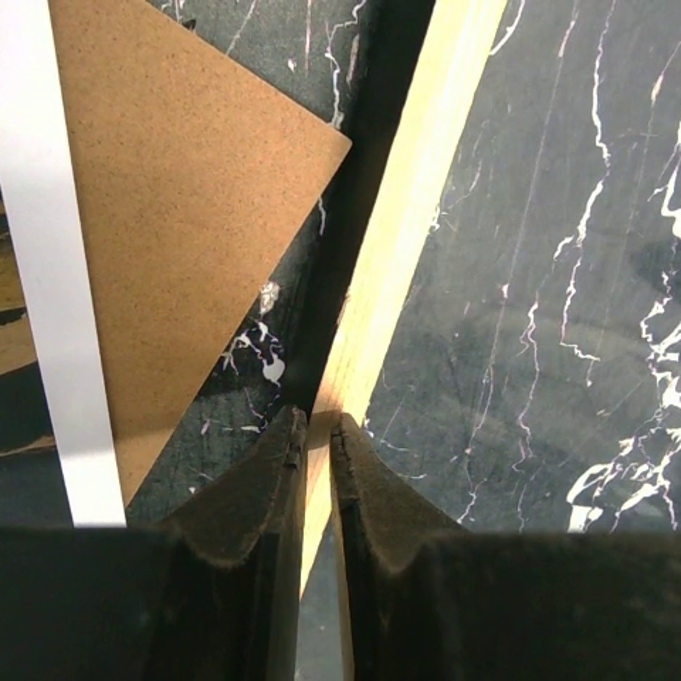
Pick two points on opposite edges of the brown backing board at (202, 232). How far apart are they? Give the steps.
Actual size: about 4.6 cm
Edges: (85, 250), (304, 218)
Size in the image = sqrt((304 - 85)^2 + (250 - 218)^2) = 221 px
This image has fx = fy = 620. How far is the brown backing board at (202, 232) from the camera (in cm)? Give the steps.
Depth = focal length * actual size / size in the image = 620 * 4.6 / 221 = 12.9 cm
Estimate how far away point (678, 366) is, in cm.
22.1
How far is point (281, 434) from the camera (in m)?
0.122
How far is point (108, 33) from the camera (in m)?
0.104
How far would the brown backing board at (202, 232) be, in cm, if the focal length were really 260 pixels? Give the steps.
Depth = focal length * actual size / size in the image = 260 * 4.6 / 221 = 5.4 cm
